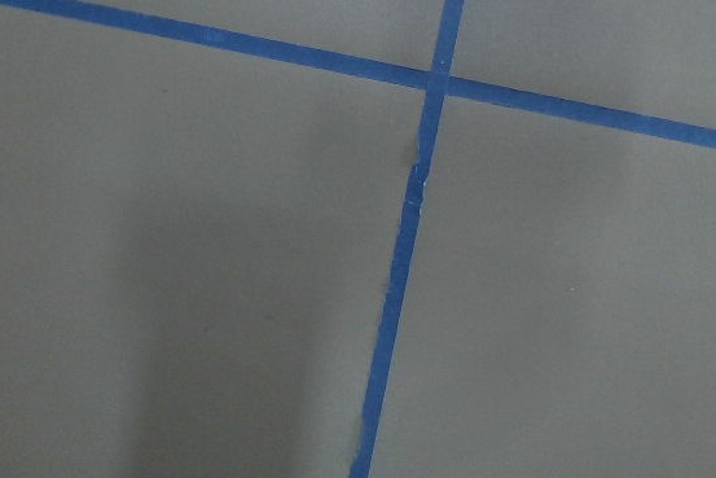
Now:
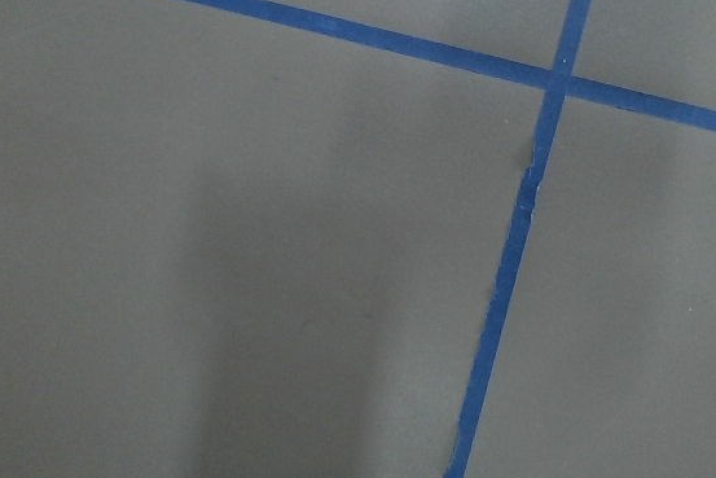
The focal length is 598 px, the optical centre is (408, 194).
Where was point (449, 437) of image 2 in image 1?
[354, 428]
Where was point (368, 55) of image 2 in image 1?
[254, 64]
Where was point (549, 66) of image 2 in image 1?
[428, 68]
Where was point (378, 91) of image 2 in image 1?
[266, 98]
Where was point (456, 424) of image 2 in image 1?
[360, 415]
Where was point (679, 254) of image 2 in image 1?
[559, 238]
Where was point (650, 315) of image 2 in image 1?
[536, 297]
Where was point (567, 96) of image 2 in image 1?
[447, 95]
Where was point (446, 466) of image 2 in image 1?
[352, 457]
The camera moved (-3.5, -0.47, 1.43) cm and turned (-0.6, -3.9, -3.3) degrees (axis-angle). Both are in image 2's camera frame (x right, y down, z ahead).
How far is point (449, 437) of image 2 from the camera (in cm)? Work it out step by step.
Match in image 1: (354, 428)
Lens distortion: small
Corrected for the turn = (354, 428) rotated by (0.6, 3.9, 3.3) degrees = (382, 417)
Parallax in x = 382 - 449 = -67 px
Pixels from centre = 382 - 408 = -26 px
Depth = (focal length × move right - pixels from centre × move ahead) / parallax = (598 × (-3.5) - (-26) × 1.43) / (-67) = (-2093 - (-37.18)) / (-67) = -2055.82 / (-67) = 30.7 cm
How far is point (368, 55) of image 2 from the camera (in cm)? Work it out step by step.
Match in image 1: (254, 64)
Lens distortion: small
Corrected for the turn = (254, 64) rotated by (0.6, 3.9, 3.3) degrees = (304, 52)
Parallax in x = 304 - 368 = -64 px
Pixels from centre = 304 - 408 = -104 px
Depth = (focal length × move right - pixels from centre × move ahead) / parallax = (598 × (-3.5) - (-104) × 1.43) / (-64) = (-2093 - (-148.72)) / (-64) = -1944.28 / (-64) = 30.4 cm
